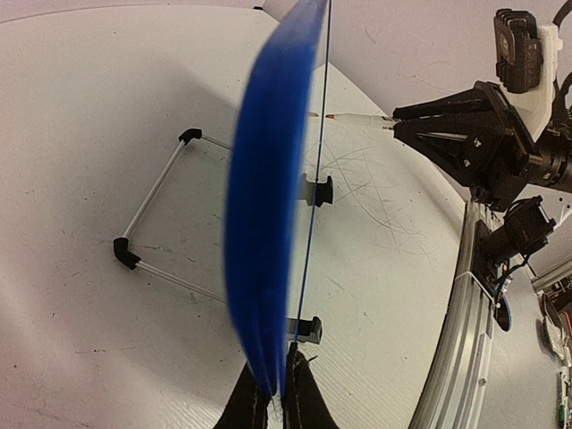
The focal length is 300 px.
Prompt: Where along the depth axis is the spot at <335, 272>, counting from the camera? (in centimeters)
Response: 29.7

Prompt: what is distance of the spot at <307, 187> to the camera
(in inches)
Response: 13.4

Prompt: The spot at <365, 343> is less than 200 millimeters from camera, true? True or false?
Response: false

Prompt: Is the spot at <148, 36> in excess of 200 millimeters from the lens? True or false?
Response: true

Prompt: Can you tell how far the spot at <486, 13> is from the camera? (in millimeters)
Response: 437

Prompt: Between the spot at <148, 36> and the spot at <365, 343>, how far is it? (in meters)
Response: 0.490

